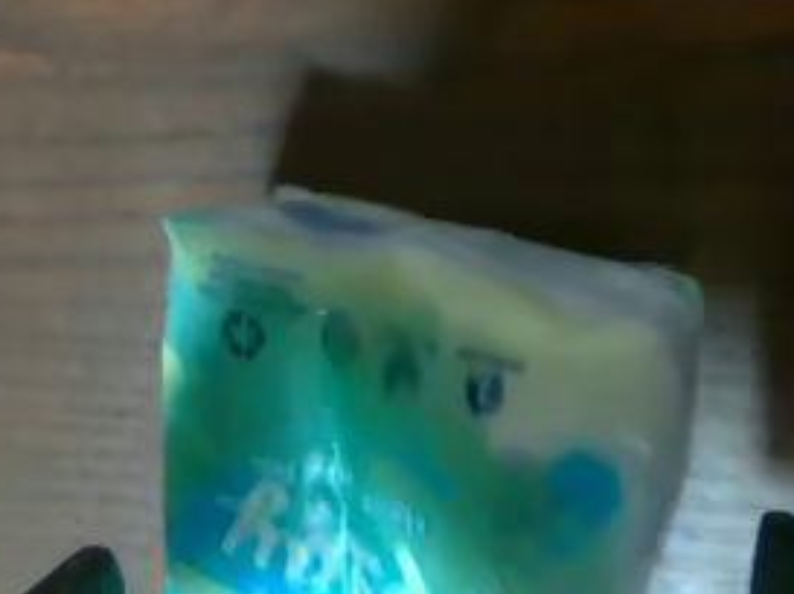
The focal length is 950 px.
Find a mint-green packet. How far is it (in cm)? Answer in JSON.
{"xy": [434, 371], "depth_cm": 8.2}
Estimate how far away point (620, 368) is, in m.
0.081
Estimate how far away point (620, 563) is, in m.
0.084
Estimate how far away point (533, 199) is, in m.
0.106
